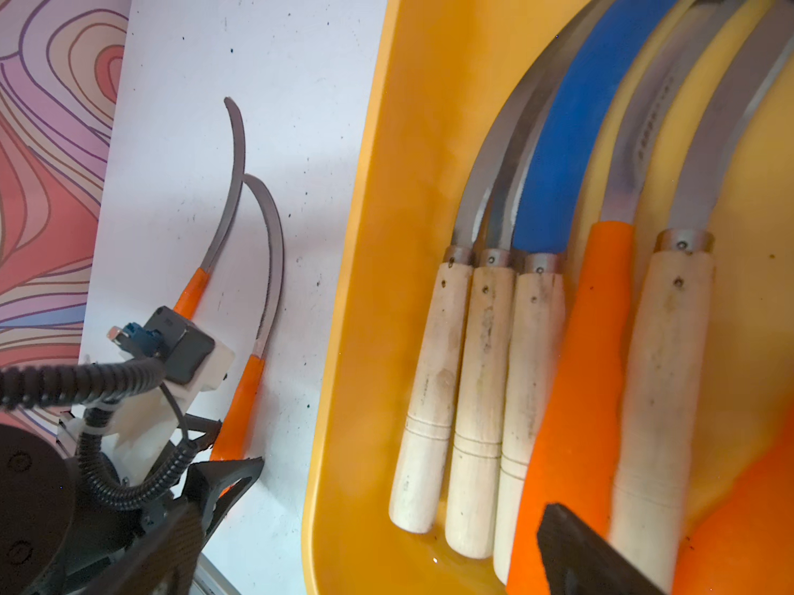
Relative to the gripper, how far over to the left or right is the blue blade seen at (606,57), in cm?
Right by 10.5 centimetres
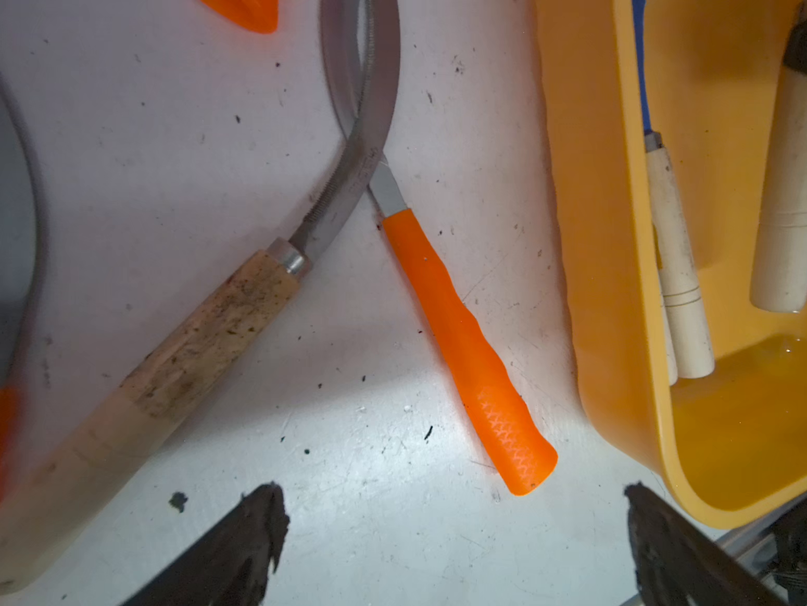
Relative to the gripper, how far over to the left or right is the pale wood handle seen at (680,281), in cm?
Right by 13.2 centimetres
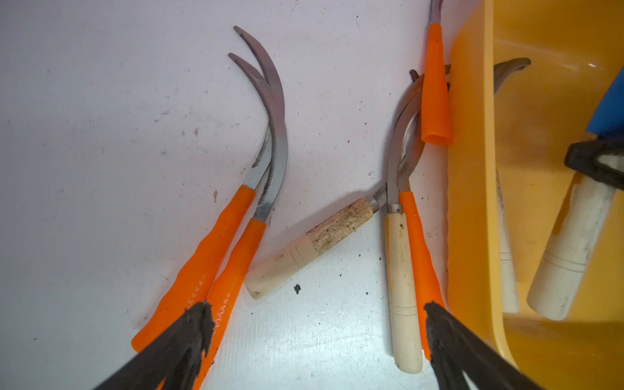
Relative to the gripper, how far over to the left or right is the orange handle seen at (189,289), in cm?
Left by 10.1 centimetres
